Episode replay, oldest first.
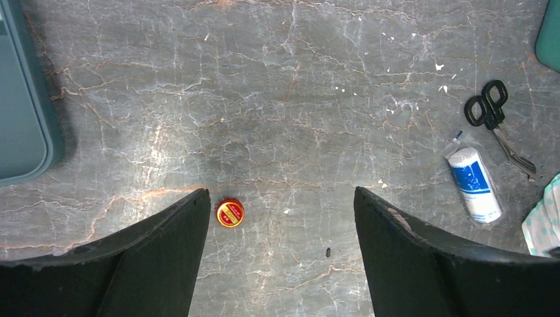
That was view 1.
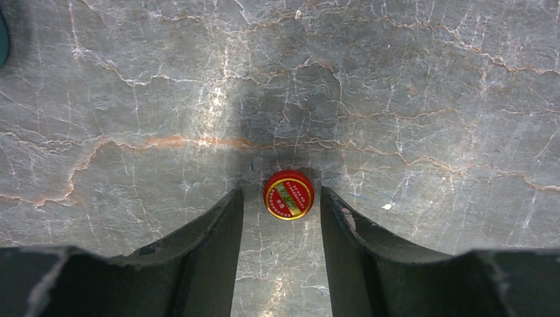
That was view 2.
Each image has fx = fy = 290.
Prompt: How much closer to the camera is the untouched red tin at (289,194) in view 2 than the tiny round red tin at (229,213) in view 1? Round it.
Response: 12 centimeters

